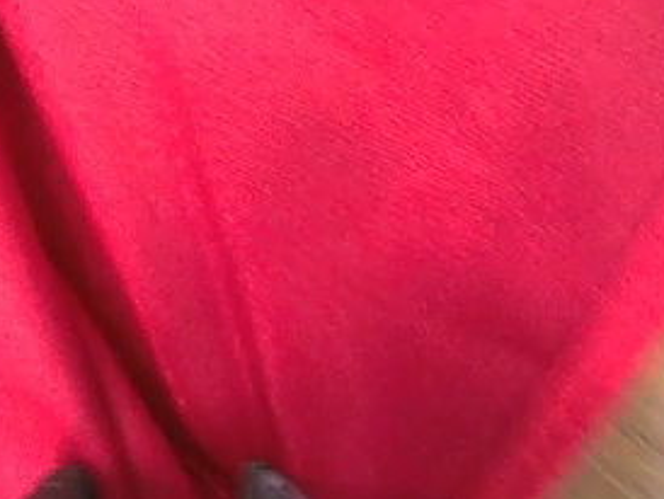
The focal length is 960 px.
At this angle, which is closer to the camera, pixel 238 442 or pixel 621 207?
pixel 621 207

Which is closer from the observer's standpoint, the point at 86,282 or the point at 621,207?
the point at 621,207

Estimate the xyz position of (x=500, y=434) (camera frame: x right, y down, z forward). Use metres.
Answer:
(0.022, 0.024, 0.127)

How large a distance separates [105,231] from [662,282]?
7.0 centimetres

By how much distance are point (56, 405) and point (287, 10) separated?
66 mm

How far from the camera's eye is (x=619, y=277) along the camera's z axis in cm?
11.5

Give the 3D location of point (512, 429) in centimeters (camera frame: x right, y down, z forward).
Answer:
(2.3, 2.3, 12.6)

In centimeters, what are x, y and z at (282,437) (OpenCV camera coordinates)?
(-0.7, 2.7, 13.7)

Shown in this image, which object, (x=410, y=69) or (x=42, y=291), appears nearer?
(x=410, y=69)

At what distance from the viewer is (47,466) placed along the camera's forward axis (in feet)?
0.469

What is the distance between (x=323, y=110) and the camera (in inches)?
4.61

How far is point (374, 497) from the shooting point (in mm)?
136

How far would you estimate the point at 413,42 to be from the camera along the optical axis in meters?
0.111

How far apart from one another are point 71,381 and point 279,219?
40 mm

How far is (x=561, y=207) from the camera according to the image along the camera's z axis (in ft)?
0.372

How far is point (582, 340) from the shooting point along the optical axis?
0.119 meters

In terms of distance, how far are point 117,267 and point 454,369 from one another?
0.048 m

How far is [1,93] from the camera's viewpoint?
128mm

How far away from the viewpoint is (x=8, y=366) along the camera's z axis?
0.452ft

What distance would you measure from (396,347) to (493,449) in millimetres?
19

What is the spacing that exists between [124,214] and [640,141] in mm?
64
